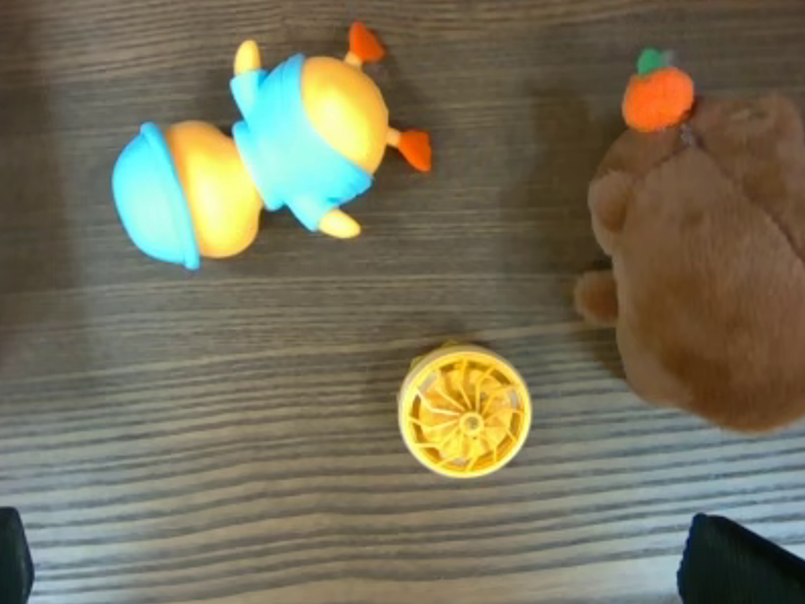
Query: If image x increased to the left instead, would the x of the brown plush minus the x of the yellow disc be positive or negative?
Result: Negative
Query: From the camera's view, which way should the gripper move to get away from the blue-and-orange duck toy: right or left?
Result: Right
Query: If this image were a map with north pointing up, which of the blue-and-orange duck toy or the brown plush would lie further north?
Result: The blue-and-orange duck toy
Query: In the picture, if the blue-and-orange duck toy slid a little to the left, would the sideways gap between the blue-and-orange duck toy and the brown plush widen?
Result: Yes
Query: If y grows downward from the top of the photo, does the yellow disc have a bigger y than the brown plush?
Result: Yes
